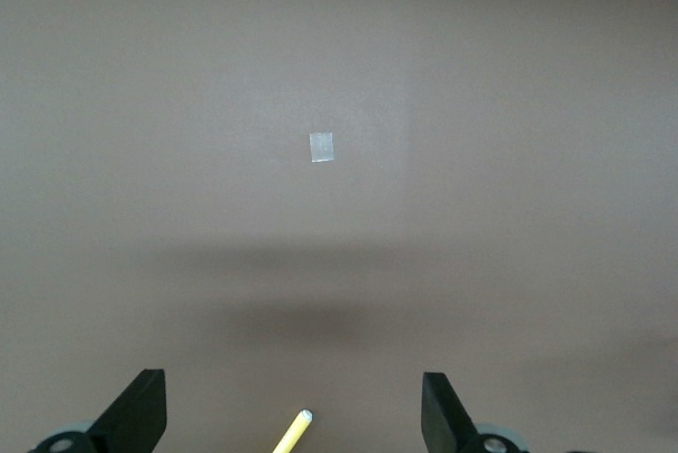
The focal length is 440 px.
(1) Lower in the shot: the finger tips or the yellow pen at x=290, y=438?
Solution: The yellow pen at x=290, y=438.
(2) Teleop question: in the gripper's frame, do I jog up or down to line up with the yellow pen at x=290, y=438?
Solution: Down.
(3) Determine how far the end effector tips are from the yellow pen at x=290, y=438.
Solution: About 36.4 cm.
